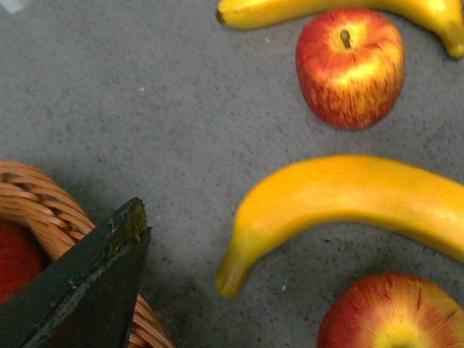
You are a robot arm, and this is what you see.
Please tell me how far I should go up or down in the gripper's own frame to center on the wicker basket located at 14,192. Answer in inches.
2.7 in down
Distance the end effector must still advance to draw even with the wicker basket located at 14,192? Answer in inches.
Approx. 3.3 in
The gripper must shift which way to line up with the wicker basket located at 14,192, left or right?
Left
